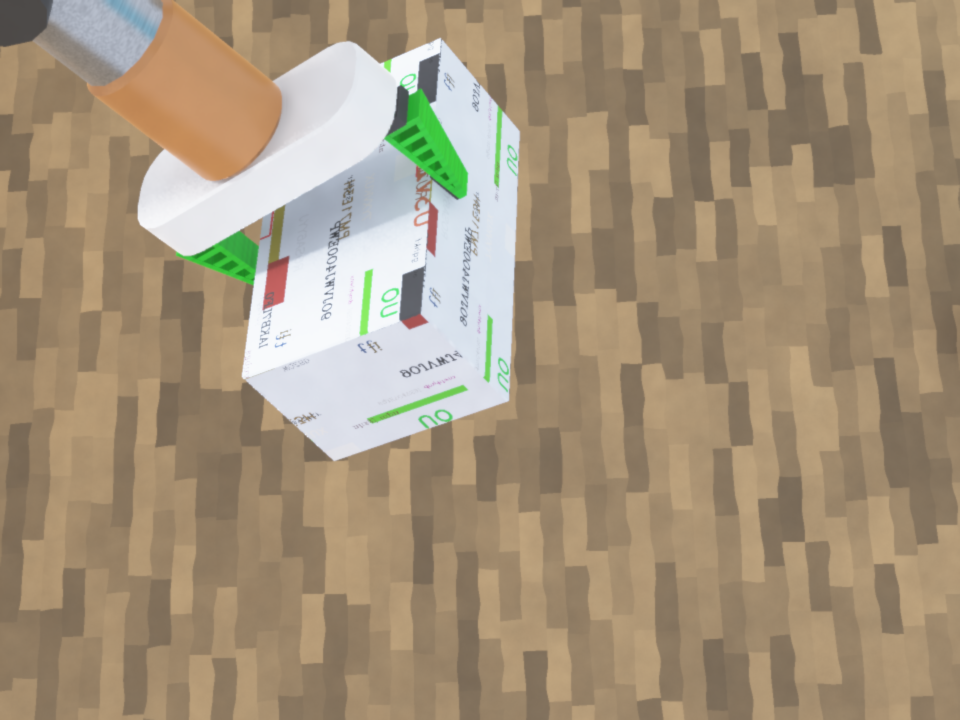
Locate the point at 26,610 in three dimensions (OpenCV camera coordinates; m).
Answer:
(-0.424, 0.234, 2.197)

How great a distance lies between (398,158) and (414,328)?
9.4 cm

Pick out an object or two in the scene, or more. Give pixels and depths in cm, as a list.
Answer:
- box (393, 280): 96.2 cm

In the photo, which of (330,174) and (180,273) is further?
(180,273)

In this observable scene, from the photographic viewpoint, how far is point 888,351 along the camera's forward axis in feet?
7.491

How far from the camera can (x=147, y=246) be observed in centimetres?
236.6

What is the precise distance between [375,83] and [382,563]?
4.233 ft

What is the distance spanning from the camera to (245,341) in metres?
2.314

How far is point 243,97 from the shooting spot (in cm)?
94.9

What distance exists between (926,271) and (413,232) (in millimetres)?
1427

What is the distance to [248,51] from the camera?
246.6cm

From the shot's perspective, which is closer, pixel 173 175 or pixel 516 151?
pixel 173 175

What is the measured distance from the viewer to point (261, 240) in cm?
102.7

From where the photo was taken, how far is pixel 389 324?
0.949 m

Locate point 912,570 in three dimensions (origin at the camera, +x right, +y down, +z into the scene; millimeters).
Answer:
(402, 196, 2182)

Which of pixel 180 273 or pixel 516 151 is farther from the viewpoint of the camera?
pixel 180 273

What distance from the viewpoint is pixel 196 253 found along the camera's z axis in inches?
39.58

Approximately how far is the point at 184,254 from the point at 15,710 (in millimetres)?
1240
